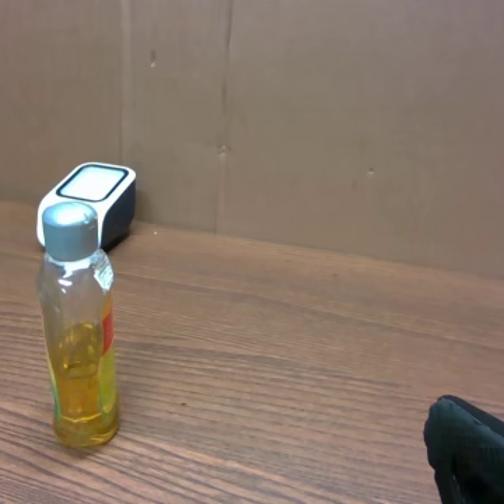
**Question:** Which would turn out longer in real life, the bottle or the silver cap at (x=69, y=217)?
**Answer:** bottle

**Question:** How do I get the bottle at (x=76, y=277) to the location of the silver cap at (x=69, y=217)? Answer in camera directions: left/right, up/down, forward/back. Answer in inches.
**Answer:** 0.0 to the left, then 1.3 up, then 0.4 back

